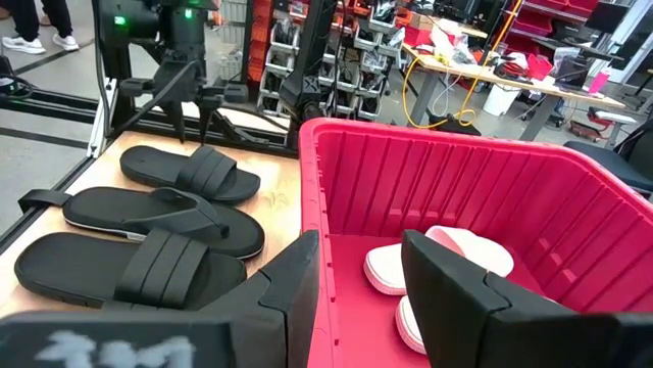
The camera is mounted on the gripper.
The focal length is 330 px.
> Report the horizontal and vertical correction that brings the gripper in line with the strap at pixel <155, 281>.
(A) right by 0.20 metres / up by 0.17 metres
(B) right by 0.20 metres / down by 0.17 metres
(C) left by 0.20 metres / down by 0.17 metres
(D) left by 0.20 metres / up by 0.17 metres
(C)
> How far does the TCP still need to travel forward to reach the level of the strap at pixel <155, 281>?
(A) 0.06 metres
(B) 0.11 metres
(C) 0.21 metres
(D) 0.03 metres
(C)
